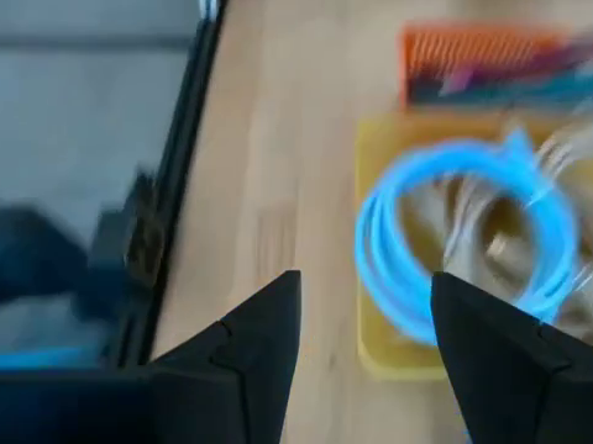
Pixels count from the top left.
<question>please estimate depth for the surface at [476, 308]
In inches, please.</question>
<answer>Its depth is about 3.1 inches.</answer>
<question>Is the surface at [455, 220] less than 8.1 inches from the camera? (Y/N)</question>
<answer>N</answer>
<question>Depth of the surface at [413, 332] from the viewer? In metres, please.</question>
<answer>The camera is 0.221 metres from the surface at [413, 332].</answer>
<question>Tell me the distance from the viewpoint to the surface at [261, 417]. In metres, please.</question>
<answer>Estimated at 0.069 metres.</answer>
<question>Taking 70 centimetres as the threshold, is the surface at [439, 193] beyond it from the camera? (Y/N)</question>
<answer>N</answer>
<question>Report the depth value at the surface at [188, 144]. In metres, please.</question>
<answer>The surface at [188, 144] sits about 0.401 metres away.</answer>
